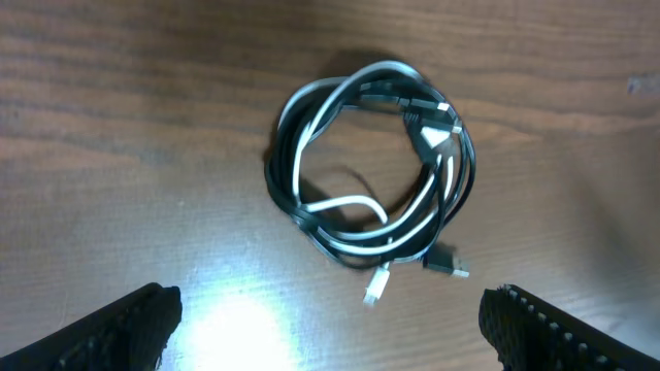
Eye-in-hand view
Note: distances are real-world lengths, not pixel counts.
Input: how far is it pixel (147,263) to pixel (625,168)
Reply in plain English.
Output: About 396 mm, straight-line.
Input: how far is it pixel (55,297) to pixel (200,175)
Reply in plain English.
Output: About 97 mm, straight-line.
Input: how far is it pixel (66,81) to pixel (599,209)
Reply in plain English.
Output: About 405 mm, straight-line.
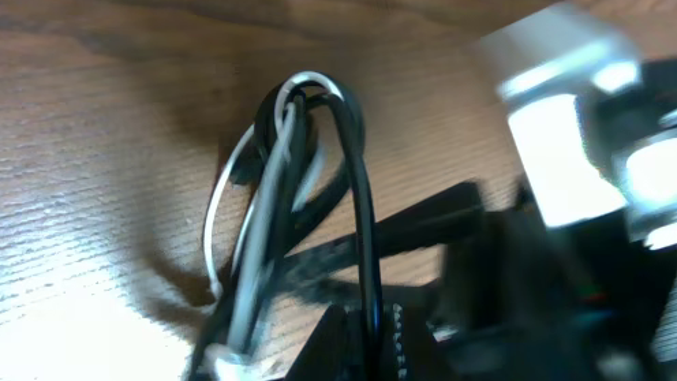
Input: how far is it pixel (337,350) to pixel (403,137)
Reply in plain English.
Output: About 212 mm, straight-line.
Input: how far is it pixel (164,93) to pixel (219,238)
Reply in plain English.
Output: About 72 mm, straight-line.
Input: how far is it pixel (558,67) to pixel (266,8)
Reply in plain English.
Output: About 165 mm, straight-line.
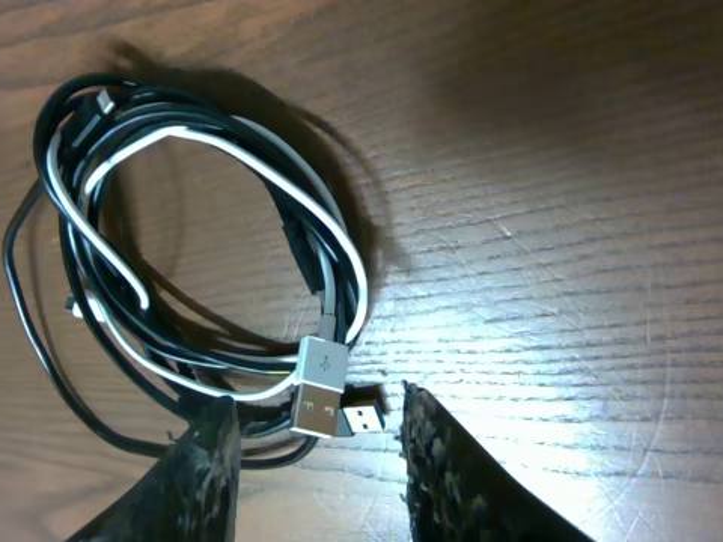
Input: how far is it pixel (240,294) to pixel (142,24)
Reply in plain English.
Output: About 105 mm, straight-line.
Input: how far is it pixel (295,163) to pixel (54,393)
Reply in plain English.
Output: About 188 mm, straight-line.
Input: how far is it pixel (433,199) to pixel (300,425)
Reply in plain English.
Output: About 81 mm, straight-line.
